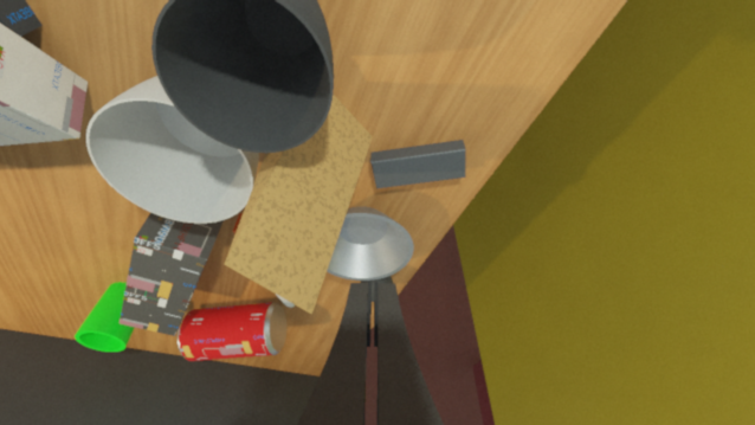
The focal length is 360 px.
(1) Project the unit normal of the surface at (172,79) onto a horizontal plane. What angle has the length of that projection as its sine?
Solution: 87°
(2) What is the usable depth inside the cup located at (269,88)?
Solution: 95mm
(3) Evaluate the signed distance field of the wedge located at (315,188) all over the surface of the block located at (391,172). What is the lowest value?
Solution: 11mm
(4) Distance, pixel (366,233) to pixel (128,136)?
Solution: 226mm
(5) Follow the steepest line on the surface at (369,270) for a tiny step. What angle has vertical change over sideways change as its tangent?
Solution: 56°
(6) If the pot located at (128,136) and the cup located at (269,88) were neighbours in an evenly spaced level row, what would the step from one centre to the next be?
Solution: 105mm
